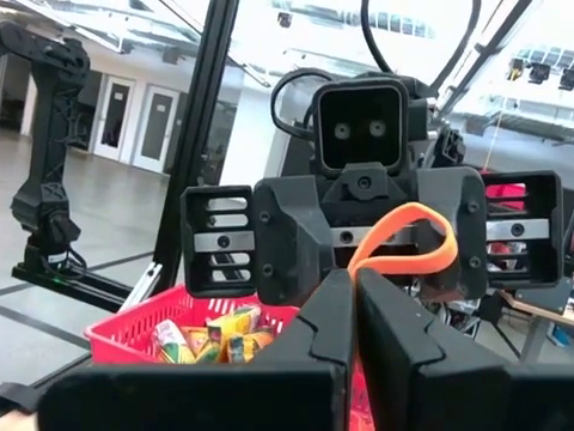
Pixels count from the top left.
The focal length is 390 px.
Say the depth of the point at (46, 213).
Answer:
69 centimetres.
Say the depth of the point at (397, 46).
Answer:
372 centimetres.
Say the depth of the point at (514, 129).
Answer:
427 centimetres.
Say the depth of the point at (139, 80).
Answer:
515 centimetres.
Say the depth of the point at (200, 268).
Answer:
20 centimetres.
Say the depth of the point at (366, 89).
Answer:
20 centimetres.
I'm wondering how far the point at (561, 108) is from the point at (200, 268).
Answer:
491 centimetres.
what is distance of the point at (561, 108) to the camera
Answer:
390 centimetres.
